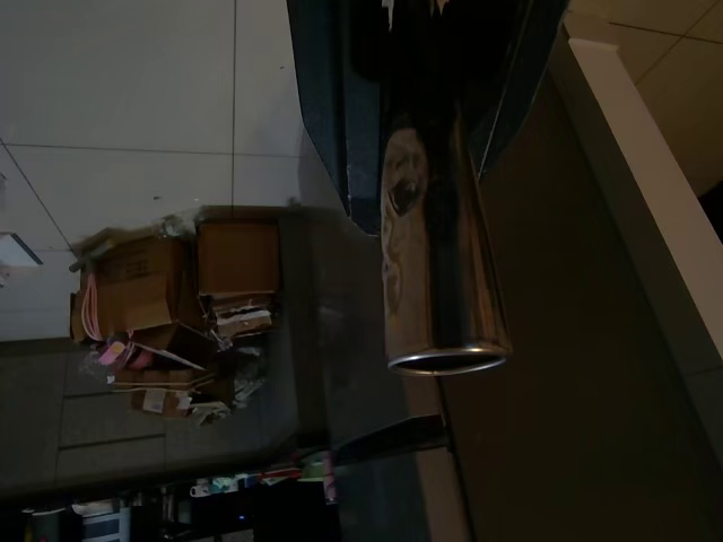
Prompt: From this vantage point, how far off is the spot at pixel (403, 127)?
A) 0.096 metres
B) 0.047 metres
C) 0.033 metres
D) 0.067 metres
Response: D

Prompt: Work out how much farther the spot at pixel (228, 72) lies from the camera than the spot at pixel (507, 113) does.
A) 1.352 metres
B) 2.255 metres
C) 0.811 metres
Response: C

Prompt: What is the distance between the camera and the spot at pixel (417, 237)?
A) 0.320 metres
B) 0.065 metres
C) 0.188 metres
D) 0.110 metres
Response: B

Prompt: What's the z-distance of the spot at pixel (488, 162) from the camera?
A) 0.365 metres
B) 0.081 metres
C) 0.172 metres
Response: B

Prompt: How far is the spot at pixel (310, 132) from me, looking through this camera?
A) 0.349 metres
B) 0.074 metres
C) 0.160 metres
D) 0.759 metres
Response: B

